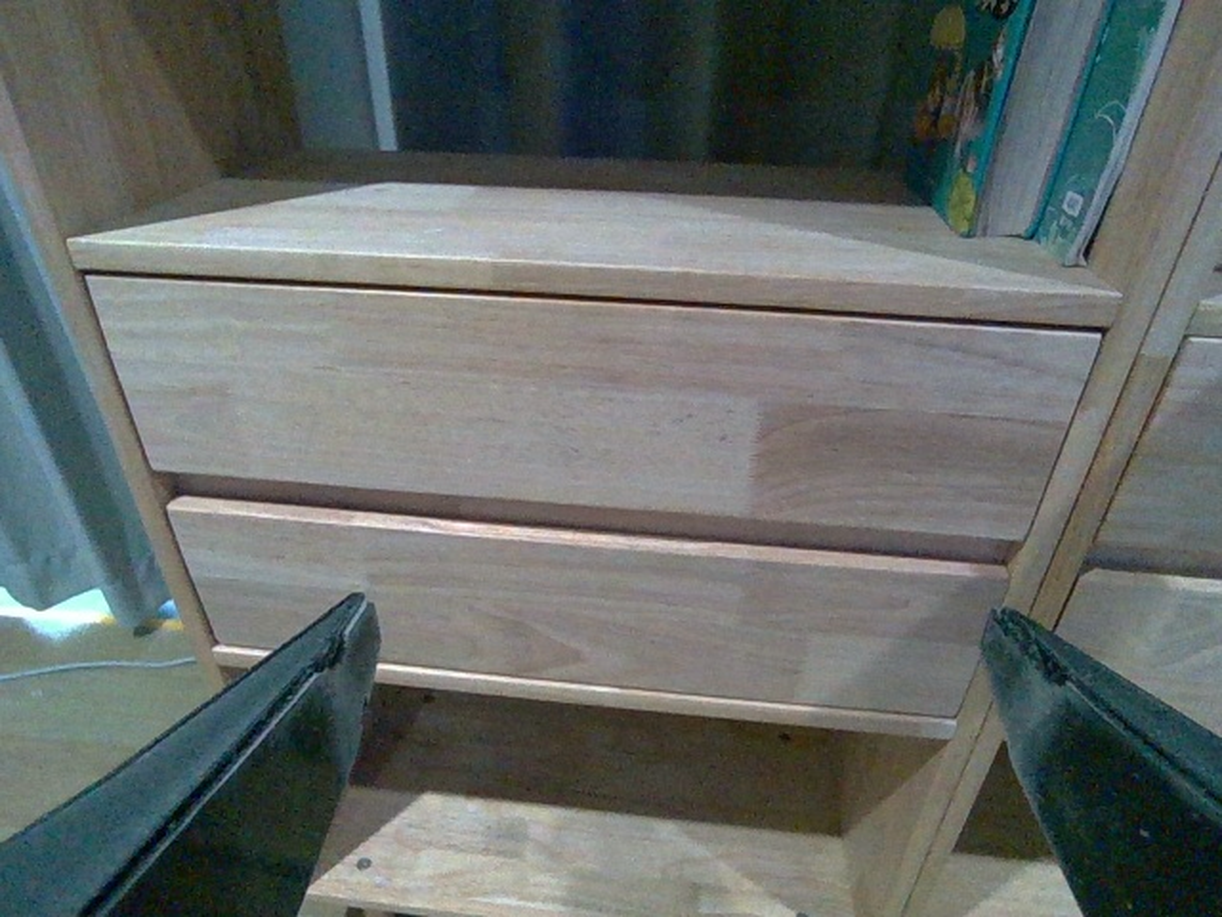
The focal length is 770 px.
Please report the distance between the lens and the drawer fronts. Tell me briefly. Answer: It's about 42.2 centimeters away.
